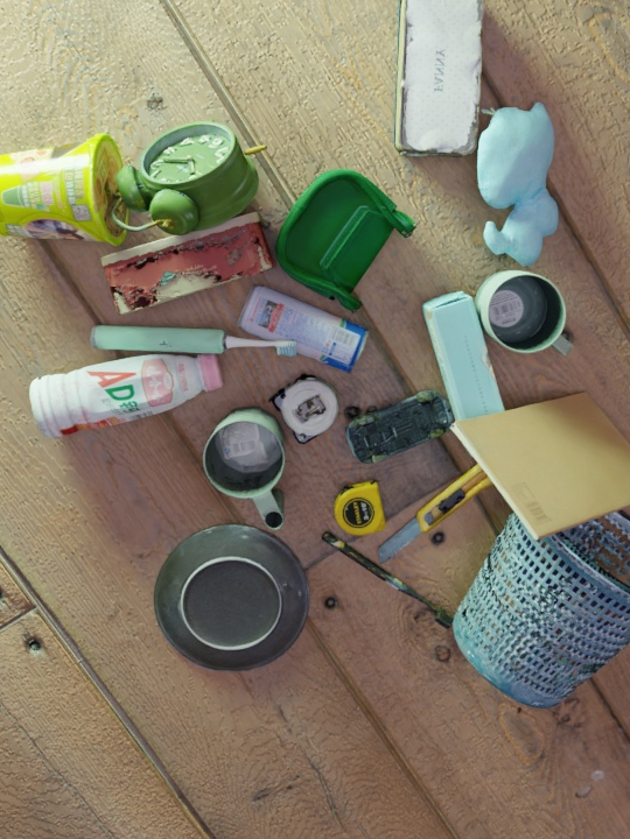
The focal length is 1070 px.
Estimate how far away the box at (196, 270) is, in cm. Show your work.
Opposite edges: (110, 286), (266, 238)
Actual span ≈ 17.1 cm
Span in the image = √((266 − 110)² + (286 − 238)²) = 163 px
Distance = focal length × actual span / span in the image = 1070 × 17.1 / 163 = 112.3 cm
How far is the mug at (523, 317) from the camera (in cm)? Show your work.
Opposite edges: (477, 309), (566, 309)
Actual span ≈ 9.5 cm
Span in the image = 566 − 477 = 89 px
Distance = focal length × actual span / span in the image = 1070 × 9.5 / 89 = 114.2 cm
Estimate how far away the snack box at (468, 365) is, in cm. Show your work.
Opposite edges: (445, 294), (479, 416)
Actual span ≈ 13.9 cm
Span in the image = √((479 − 445)² + (416 − 294)²) = 127 px
Distance = focal length × actual span / span in the image = 1070 × 13.9 / 127 = 117.1 cm
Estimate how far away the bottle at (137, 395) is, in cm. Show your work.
Opposite edges: (31, 411), (221, 370)
Actual span ≈ 20.8 cm
Span in the image = √((221 − 31)² + (411 − 370)²) = 194 px
Distance = focal length × actual span / span in the image = 1070 × 20.8 / 194 = 114.7 cm
